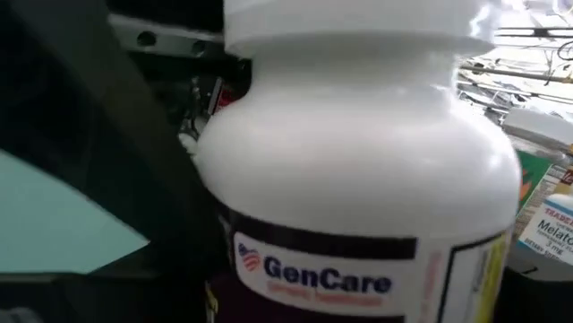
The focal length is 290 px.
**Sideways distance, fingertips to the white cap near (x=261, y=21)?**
Left 0.015 meters.

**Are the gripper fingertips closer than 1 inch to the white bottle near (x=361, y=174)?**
No.

